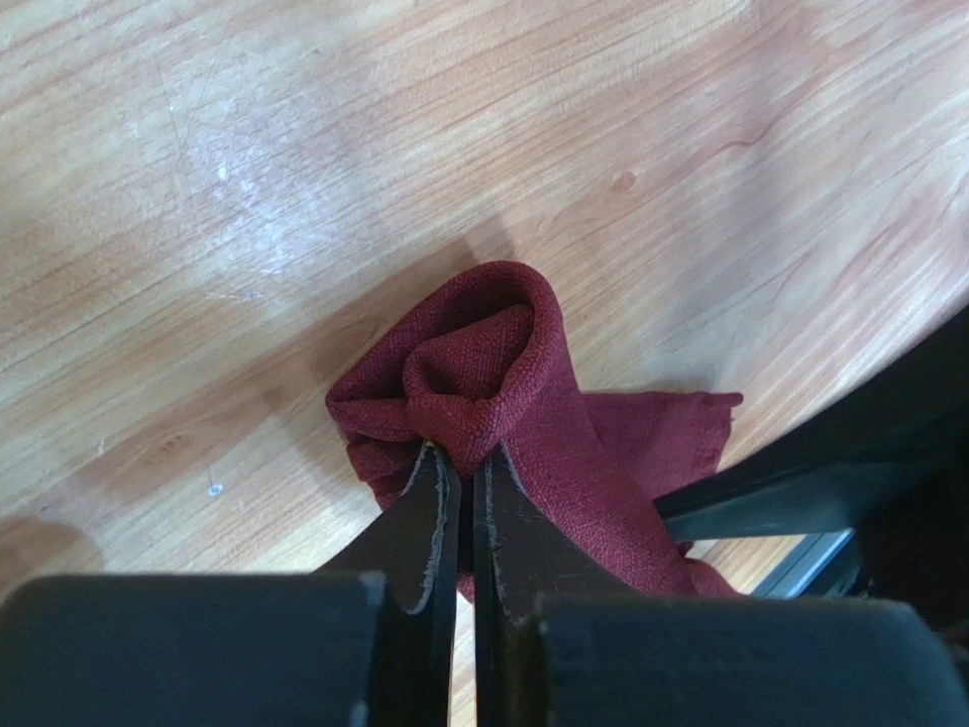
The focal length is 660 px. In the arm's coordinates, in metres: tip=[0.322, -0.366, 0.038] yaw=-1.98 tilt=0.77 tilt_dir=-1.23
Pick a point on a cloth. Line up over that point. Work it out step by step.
Cloth: at (464, 382)
Going straight down, the gripper lands at: (410, 411)
Error right in the image ≈ -0.001 m
Error up in the image ≈ 0.018 m
Image right, in the arm's axes = (cos(yaw), sin(yaw)) = (cos(-1.98), sin(-1.98)) = (-0.398, -0.917)
Image up, in the arm's axes = (-sin(yaw), cos(yaw)) = (0.917, -0.398)
Move = error right × image right + error up × image up = -0.001 × (-0.398, -0.917) + 0.018 × (0.917, -0.398) = (0.017, -0.006) m
Target = tip + move = (0.322, -0.366) + (0.017, -0.006) = (0.339, -0.372) m
Length of the move = √(0.017² + (-0.006)²) = 0.018 m
Lined up to begin with (within 0.02 m)? 0.018 < 0.02, so yes
